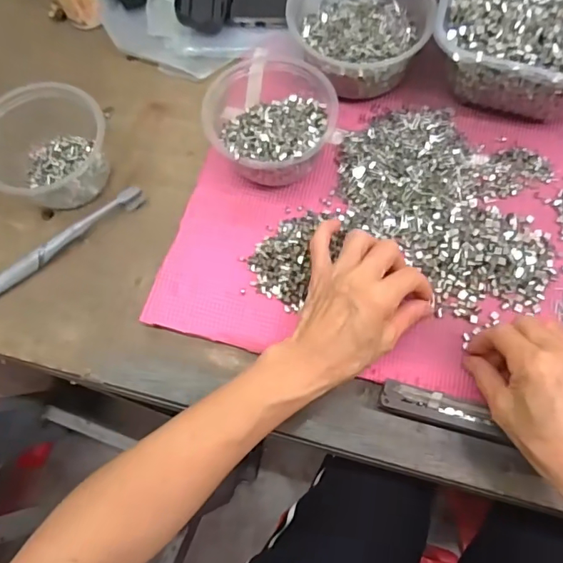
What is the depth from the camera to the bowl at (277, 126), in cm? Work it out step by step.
Opposite edges: (312, 65), (240, 175)
Actual size across the view ≈ 12.1 cm
Apparent size = sqrt((312 - 240)^2 + (175 - 65)^2) = 131 px
Focal length ≈ 480 px
Distance from the camera = focal length * actual size / apparent size = 480 * 12.1 / 131 = 44.3 cm
